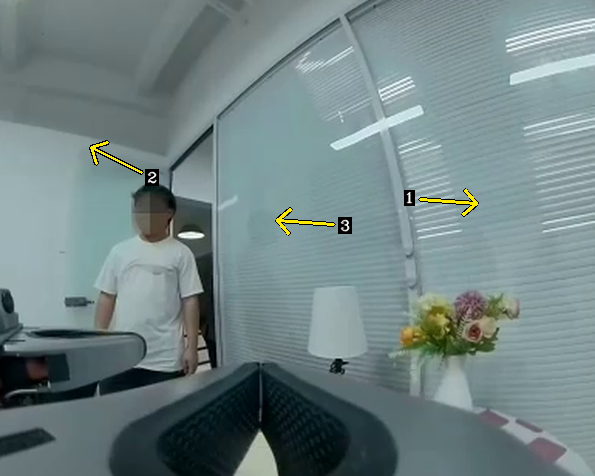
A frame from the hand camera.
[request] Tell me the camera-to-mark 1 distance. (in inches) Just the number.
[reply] 24.5
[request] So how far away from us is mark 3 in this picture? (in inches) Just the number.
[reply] 44.2
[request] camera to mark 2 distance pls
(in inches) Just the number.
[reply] 63.6
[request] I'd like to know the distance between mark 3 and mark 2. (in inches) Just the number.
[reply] 79.6
